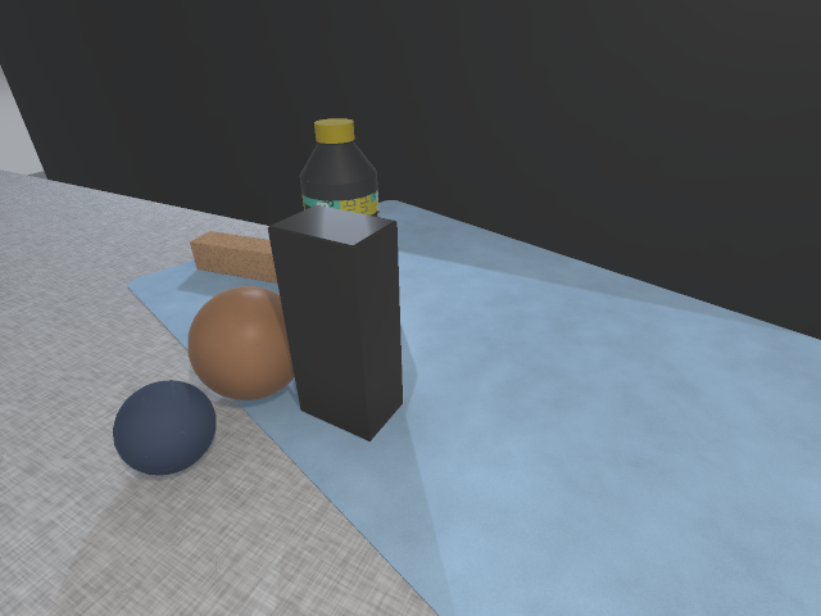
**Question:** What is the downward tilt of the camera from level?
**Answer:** 31 degrees.

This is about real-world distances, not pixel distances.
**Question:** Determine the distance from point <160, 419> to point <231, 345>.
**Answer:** 4.8 cm.

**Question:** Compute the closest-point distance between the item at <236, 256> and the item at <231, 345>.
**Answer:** 10.0 cm.

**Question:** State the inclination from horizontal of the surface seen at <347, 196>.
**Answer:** 89 degrees.

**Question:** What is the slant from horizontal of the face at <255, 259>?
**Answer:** 90 degrees.

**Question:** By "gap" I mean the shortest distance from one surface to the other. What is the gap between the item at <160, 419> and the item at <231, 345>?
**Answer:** 0.7 cm.

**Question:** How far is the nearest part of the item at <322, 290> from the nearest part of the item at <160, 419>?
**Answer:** 4.4 cm.

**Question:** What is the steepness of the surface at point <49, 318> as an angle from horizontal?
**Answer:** 0 degrees.

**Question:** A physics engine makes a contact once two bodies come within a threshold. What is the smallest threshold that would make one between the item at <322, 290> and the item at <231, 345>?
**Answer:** 0.5 cm.

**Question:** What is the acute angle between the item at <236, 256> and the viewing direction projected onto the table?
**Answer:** 69 degrees.

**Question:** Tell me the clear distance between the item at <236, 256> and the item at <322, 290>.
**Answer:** 13.9 cm.

